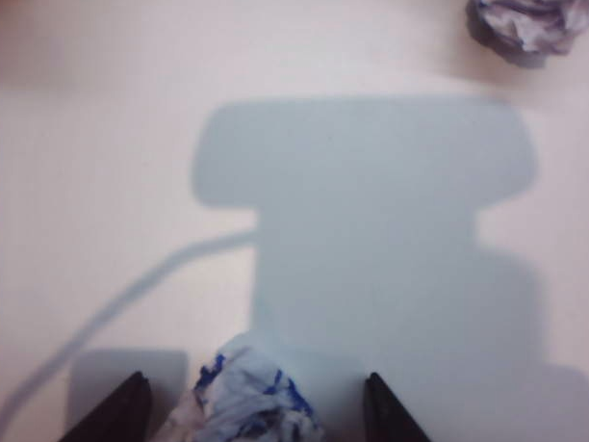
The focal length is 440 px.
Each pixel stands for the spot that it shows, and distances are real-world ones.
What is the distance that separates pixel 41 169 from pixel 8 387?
57mm

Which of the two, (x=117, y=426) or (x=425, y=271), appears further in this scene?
(x=425, y=271)

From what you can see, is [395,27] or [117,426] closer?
[117,426]

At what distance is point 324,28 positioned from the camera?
0.370 ft

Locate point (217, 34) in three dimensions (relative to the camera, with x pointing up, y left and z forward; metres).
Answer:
(0.049, 0.020, 0.115)

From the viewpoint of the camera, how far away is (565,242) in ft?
0.35

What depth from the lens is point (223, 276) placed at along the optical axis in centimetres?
11.3

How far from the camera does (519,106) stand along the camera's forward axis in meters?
0.11

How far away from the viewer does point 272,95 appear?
113 mm

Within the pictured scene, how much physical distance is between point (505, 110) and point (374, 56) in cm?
3.5

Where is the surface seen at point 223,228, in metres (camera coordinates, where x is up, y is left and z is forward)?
(-0.002, 0.018, 0.113)

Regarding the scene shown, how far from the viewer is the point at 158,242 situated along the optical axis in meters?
0.11

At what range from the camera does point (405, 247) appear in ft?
0.36

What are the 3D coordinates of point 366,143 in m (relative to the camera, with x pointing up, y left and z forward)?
(0.020, -0.018, 0.111)

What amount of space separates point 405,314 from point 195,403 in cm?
5.4

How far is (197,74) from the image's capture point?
0.12 m

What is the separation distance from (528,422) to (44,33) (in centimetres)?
15.9

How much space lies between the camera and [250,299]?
0.368 feet

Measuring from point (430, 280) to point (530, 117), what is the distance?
48 mm

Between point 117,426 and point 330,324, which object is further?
point 330,324

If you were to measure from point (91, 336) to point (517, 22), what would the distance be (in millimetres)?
131
